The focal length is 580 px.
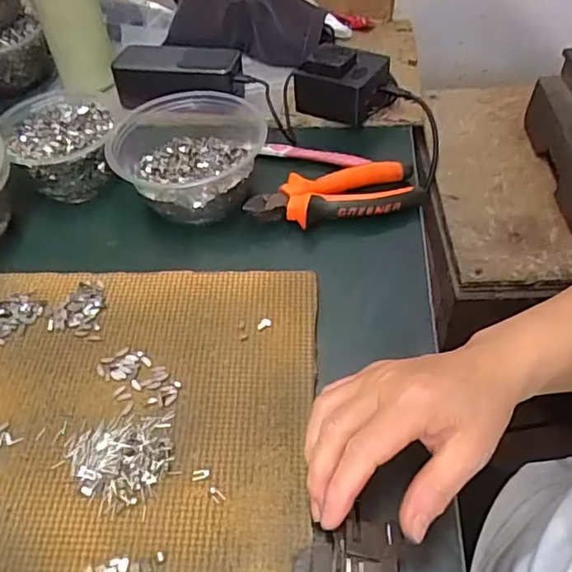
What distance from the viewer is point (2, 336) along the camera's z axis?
16.81 inches

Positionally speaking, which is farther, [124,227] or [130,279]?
[124,227]

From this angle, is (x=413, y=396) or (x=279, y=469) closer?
(x=413, y=396)

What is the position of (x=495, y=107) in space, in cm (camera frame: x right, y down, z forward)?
(22.7, -19.3, 62.6)

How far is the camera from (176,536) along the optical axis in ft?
1.072

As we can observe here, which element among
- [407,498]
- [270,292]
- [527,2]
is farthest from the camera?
[527,2]

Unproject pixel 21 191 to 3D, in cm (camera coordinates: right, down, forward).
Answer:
(-24.4, -8.7, 53.2)

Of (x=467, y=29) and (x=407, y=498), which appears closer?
(x=407, y=498)

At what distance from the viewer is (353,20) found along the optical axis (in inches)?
27.25

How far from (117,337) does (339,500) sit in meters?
0.204

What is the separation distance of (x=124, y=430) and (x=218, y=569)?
0.350ft

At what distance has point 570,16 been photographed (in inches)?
27.52

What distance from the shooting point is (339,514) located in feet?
1.005

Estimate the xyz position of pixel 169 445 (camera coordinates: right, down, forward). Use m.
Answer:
(-0.073, 0.100, 0.362)

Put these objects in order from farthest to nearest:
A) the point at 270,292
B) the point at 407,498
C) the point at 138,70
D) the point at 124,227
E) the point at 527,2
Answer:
1. the point at 527,2
2. the point at 138,70
3. the point at 124,227
4. the point at 270,292
5. the point at 407,498

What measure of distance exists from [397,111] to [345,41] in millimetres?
166

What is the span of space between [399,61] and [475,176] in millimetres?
188

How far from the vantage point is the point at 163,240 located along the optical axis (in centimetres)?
51.1

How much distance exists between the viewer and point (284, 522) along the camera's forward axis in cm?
32.8

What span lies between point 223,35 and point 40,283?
37.0 cm

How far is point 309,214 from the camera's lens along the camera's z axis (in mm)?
490

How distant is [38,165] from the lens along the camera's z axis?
19.40 inches

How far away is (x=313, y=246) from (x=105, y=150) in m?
0.197
